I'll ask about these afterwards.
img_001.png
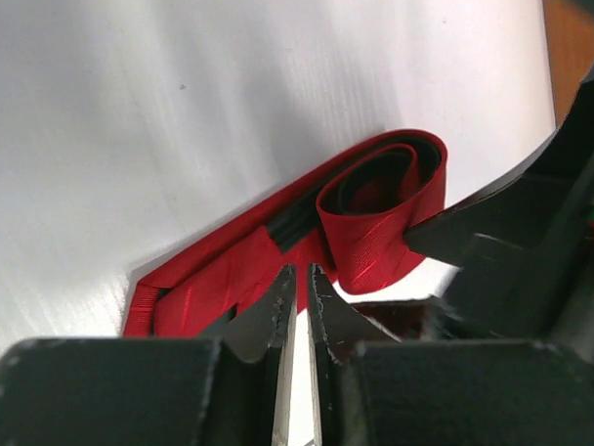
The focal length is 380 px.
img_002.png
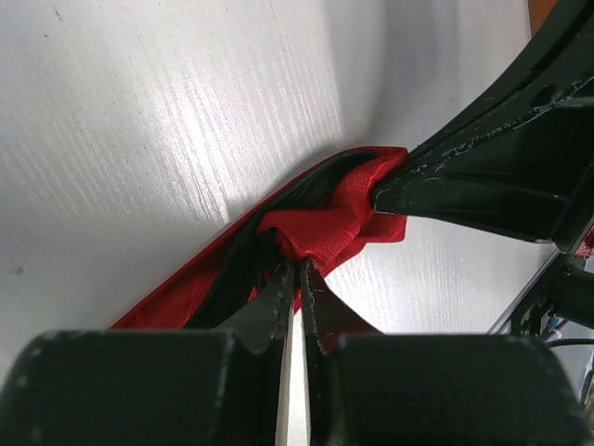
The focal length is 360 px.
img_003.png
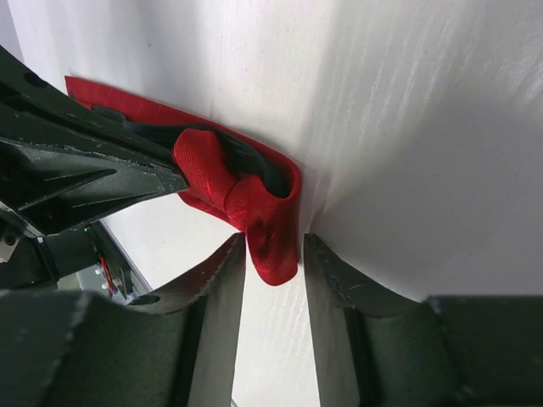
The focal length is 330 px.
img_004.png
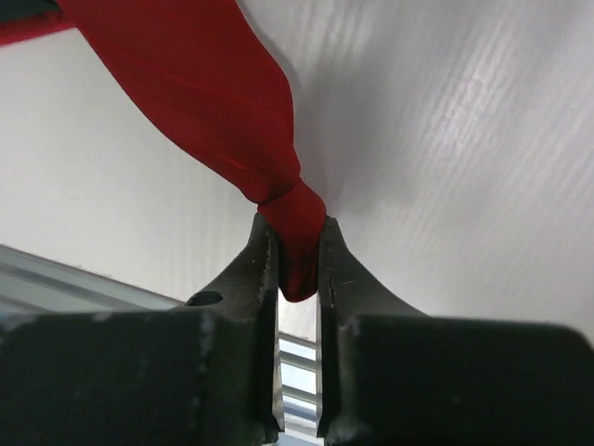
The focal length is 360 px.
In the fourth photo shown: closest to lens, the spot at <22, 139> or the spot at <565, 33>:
The spot at <565, 33>.
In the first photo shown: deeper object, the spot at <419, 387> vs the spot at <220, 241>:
The spot at <220, 241>.
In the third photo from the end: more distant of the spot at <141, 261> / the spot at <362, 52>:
The spot at <362, 52>.
